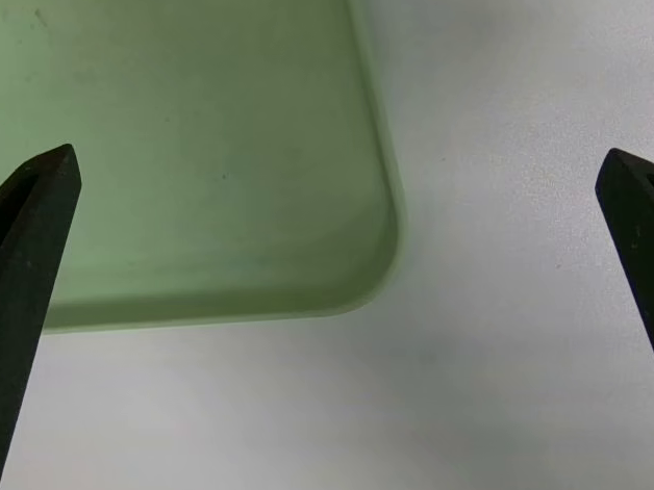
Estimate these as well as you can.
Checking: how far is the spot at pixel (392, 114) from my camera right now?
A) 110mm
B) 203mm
B
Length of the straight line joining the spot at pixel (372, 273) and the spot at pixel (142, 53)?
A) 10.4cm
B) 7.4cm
A
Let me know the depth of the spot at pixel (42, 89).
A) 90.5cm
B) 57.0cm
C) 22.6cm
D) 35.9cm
C
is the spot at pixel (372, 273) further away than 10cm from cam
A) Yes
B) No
A
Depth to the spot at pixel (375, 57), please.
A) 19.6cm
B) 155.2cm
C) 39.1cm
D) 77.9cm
A
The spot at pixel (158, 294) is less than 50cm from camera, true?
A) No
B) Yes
B
